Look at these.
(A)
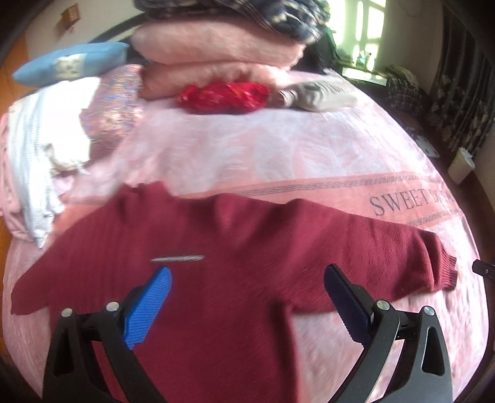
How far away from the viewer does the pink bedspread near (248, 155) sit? 14.7 inches.
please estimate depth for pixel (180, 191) 13.4 inches.
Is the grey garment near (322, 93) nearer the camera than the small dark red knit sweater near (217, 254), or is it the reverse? The small dark red knit sweater.
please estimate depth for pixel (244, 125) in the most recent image 17.2 inches.
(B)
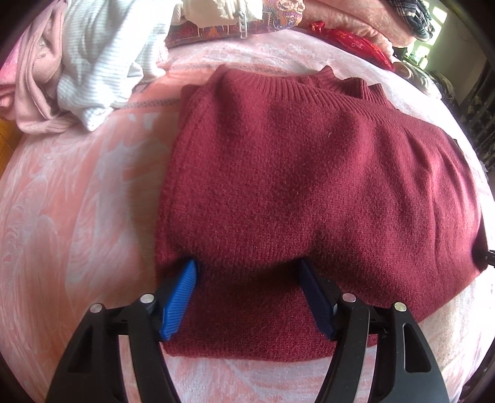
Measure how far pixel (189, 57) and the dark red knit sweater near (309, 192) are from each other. 12.6 inches.
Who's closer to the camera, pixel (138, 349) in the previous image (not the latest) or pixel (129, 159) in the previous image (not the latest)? Pixel (138, 349) in the previous image (not the latest).
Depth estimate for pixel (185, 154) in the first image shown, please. 15.7 inches.
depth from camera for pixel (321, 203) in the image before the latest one 11.7 inches.
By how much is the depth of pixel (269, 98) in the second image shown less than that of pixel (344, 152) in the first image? 8.5 inches.
